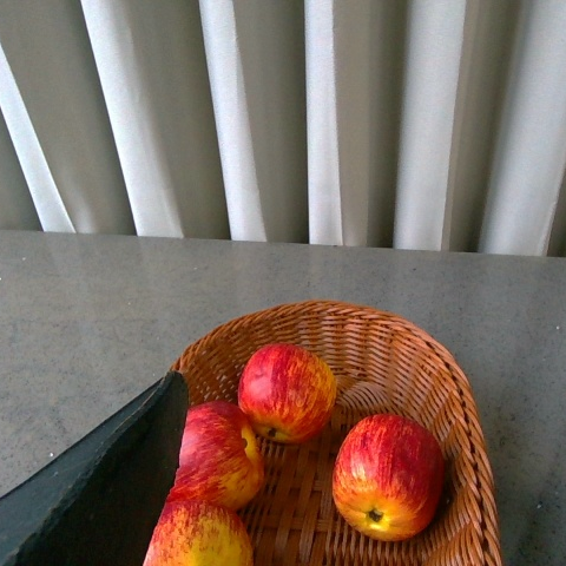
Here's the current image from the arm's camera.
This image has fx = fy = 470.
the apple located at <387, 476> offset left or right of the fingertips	Right: 24 millimeters
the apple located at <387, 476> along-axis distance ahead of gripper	103 millimeters
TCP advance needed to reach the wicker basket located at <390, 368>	250 millimeters
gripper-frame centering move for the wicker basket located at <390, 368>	Right: 45 millimeters; down: 200 millimeters
